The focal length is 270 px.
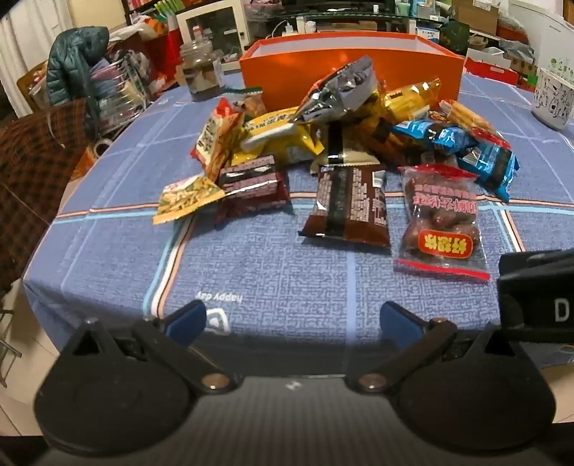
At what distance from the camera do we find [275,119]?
0.801 ft

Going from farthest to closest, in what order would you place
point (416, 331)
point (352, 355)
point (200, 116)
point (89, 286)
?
point (200, 116) → point (89, 286) → point (352, 355) → point (416, 331)

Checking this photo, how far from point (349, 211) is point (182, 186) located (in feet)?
0.496

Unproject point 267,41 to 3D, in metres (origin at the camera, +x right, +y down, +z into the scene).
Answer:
(-0.049, -0.333, 0.360)

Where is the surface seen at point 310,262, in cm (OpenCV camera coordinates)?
(1.0, 1.8, 19.8)

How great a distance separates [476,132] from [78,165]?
1.787 meters

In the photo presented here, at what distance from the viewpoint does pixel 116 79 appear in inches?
37.81

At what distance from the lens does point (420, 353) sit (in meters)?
0.069

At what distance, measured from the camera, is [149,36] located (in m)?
1.129

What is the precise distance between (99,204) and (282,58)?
11.34 inches

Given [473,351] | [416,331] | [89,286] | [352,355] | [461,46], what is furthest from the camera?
[461,46]

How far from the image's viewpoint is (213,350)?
0.568 ft

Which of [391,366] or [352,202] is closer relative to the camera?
[391,366]

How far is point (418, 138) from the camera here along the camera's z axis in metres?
0.207

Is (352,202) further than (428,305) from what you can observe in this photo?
Yes

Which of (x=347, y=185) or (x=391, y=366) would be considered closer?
(x=391, y=366)

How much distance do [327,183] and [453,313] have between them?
142mm

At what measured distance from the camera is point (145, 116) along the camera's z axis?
1.428ft

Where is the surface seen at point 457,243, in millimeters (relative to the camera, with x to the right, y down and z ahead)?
(120, 4, 173)

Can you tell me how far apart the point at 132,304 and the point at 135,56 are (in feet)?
5.166

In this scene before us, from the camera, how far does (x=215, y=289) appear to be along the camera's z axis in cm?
19.0

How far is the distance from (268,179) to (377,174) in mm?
96

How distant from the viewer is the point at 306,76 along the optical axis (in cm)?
27.1
